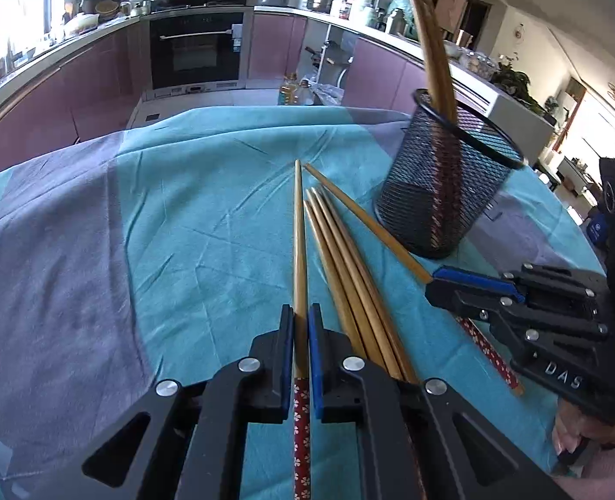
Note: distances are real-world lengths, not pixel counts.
the spot at pixel <211, 31> distance from the spot at pixel <263, 289>: 2191 mm.
camera depth of the spot at pixel <487, 196>: 141 mm.
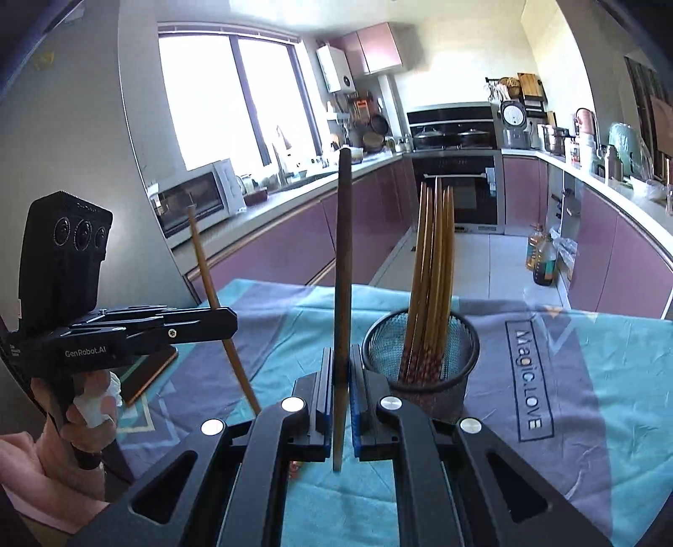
the spot at pixel <444, 494> distance from the spot at pixel <153, 339>: 135 mm.
camera depth of the spot at pixel <328, 98>: 1845 mm.
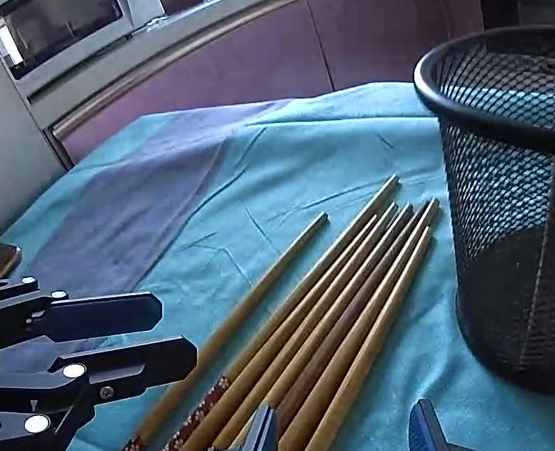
the spot at pixel <523, 167> distance from the spot at pixel <107, 326>: 169 mm.
camera depth of the spot at pixel <353, 257>: 194 mm.
